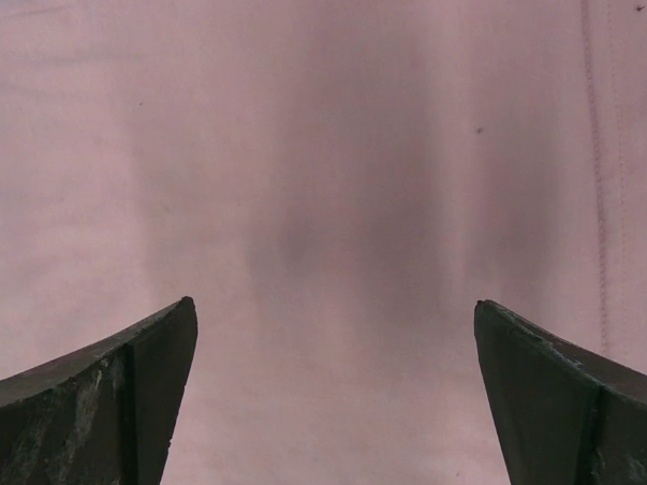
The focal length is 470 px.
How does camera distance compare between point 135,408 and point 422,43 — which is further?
point 422,43

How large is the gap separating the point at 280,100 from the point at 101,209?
9.3cm

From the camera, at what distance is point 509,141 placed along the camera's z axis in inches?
5.83

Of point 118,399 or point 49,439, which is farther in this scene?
point 118,399

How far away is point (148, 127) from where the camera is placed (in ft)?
0.614

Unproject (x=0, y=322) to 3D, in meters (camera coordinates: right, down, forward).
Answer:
(-0.157, 0.039, 0.231)

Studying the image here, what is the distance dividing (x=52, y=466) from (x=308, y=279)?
111 millimetres

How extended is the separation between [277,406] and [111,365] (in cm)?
10.9

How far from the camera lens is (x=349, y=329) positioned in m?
0.177

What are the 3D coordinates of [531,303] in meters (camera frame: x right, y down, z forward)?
(0.071, 0.021, 0.155)

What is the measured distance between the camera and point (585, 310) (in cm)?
15.0

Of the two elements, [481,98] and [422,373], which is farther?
[422,373]

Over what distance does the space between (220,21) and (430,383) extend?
0.154 metres

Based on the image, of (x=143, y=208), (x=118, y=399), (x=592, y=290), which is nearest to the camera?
(x=118, y=399)

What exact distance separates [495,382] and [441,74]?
98mm

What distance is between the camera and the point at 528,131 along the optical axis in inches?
5.74

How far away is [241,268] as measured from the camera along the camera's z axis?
186 mm

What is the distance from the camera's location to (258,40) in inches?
6.59

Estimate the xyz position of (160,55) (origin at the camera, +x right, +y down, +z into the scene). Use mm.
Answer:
(-62, -71, 180)

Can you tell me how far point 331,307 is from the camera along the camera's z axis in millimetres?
177

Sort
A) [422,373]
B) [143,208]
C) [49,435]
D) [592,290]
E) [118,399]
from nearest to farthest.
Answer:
1. [49,435]
2. [118,399]
3. [592,290]
4. [422,373]
5. [143,208]

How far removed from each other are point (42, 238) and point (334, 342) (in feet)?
0.462

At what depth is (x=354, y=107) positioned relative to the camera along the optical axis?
161 mm
